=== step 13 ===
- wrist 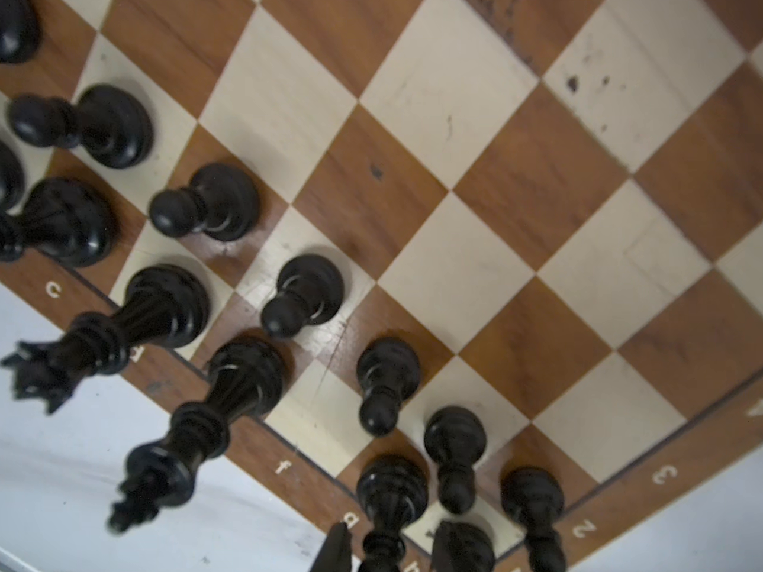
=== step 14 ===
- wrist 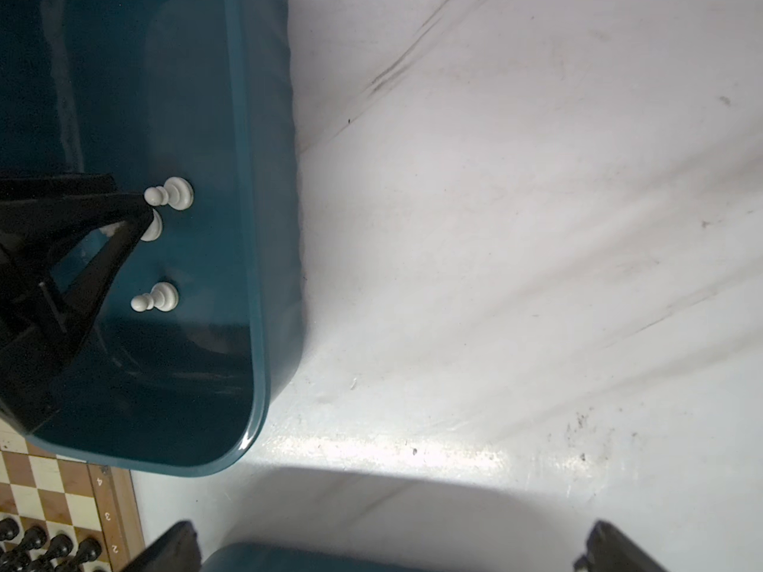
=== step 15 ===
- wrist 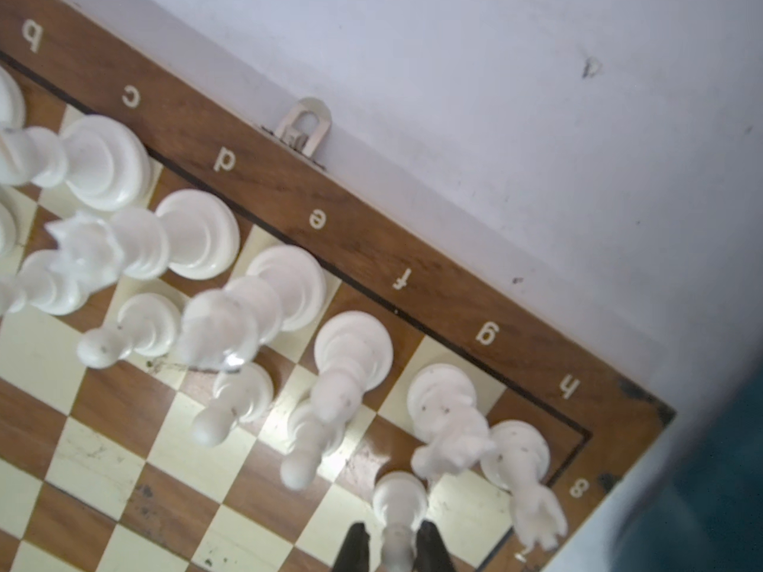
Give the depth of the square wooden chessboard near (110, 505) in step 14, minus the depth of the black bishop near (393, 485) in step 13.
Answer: 16.7 centimetres
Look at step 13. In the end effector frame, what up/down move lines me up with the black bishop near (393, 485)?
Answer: 0.5 centimetres up
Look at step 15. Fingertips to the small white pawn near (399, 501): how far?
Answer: 1.1 centimetres
